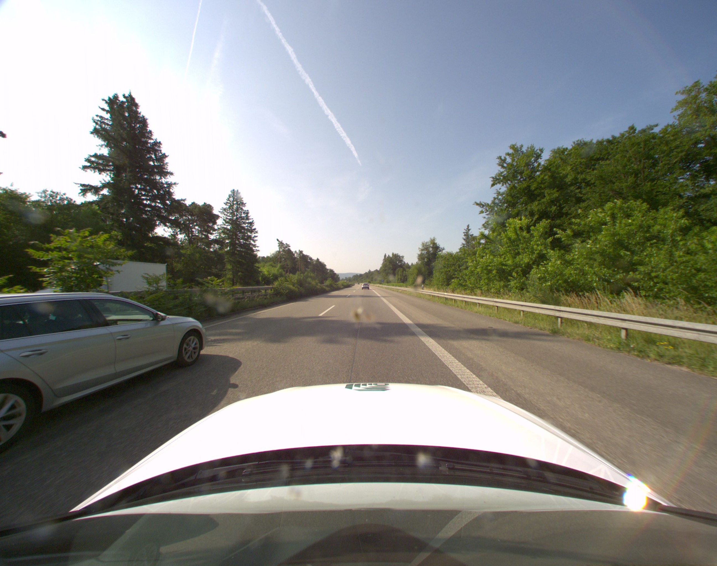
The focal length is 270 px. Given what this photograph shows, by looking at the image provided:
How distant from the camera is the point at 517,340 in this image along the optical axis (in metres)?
6.89

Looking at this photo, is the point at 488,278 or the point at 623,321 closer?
the point at 623,321

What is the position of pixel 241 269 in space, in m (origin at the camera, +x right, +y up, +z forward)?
(-33.17, 3.19, 73.19)

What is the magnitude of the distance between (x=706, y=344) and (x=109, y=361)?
9906 mm

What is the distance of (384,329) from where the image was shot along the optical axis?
28.5 feet

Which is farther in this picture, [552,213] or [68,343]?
[552,213]

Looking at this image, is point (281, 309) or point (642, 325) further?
point (281, 309)

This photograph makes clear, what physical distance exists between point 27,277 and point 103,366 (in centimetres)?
3898

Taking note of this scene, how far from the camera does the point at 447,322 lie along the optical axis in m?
10.0

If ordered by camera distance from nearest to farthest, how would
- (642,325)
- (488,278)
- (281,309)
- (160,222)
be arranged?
(642,325)
(281,309)
(488,278)
(160,222)

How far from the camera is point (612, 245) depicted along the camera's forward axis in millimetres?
11086

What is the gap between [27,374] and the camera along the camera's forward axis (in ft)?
8.72

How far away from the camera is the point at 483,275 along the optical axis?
729 inches

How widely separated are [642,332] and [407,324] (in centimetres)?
594

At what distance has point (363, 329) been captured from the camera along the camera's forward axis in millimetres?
8566

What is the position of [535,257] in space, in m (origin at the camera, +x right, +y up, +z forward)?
(10.65, 1.46, 16.66)

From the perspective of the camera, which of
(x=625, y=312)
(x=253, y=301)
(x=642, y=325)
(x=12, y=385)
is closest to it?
(x=12, y=385)

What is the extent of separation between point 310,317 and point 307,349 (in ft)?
19.2

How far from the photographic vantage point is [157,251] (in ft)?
134

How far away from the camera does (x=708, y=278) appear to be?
738 centimetres

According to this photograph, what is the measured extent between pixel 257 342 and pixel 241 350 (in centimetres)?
87

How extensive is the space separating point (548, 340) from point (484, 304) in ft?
22.9

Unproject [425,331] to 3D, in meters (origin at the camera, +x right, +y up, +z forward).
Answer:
(1.89, -1.52, 8.17)
